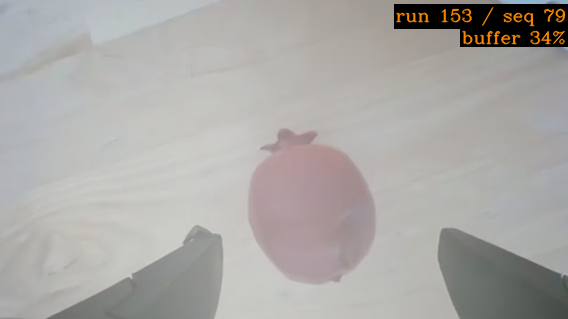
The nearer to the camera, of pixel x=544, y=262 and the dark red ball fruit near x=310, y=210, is the dark red ball fruit near x=310, y=210.
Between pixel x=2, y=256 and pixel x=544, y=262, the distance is 25cm.
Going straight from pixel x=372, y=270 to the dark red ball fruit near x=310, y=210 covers 6cm.
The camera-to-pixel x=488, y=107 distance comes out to 15cm.
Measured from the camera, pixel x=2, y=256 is 18cm away.
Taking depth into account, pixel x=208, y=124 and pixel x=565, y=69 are 15cm apart.
